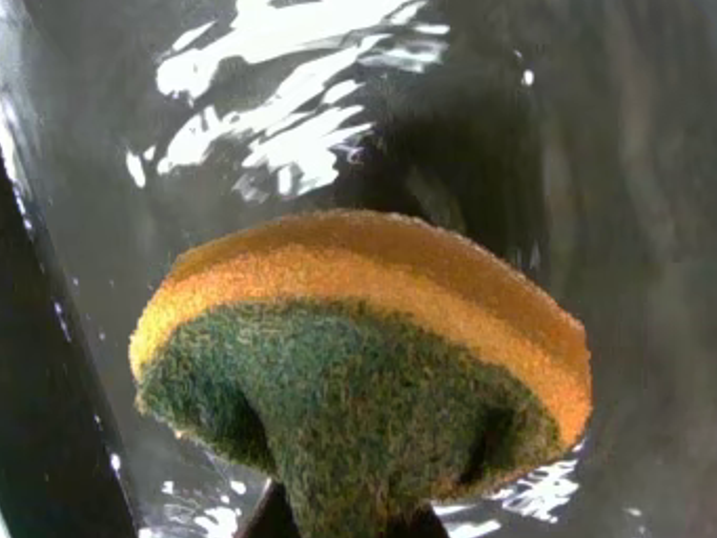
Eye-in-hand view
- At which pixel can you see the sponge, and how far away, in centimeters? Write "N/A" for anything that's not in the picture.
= (360, 364), 7 centimetres
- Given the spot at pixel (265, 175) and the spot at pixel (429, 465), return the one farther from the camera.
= spot at pixel (265, 175)
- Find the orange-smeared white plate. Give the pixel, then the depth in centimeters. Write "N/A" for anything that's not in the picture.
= N/A
